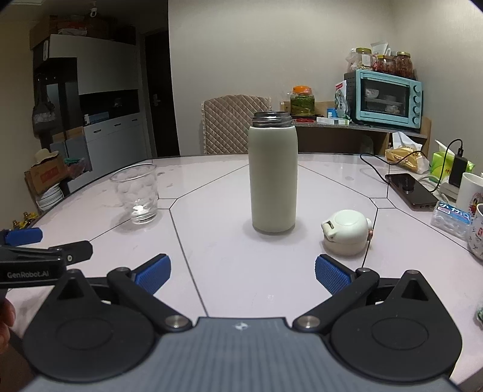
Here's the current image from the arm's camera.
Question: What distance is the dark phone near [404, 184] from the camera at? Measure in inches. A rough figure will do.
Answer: 16

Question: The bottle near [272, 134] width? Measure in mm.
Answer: 62

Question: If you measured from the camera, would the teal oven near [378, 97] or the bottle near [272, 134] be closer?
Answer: bottle

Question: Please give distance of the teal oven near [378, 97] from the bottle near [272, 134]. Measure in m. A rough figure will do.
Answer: 1.11

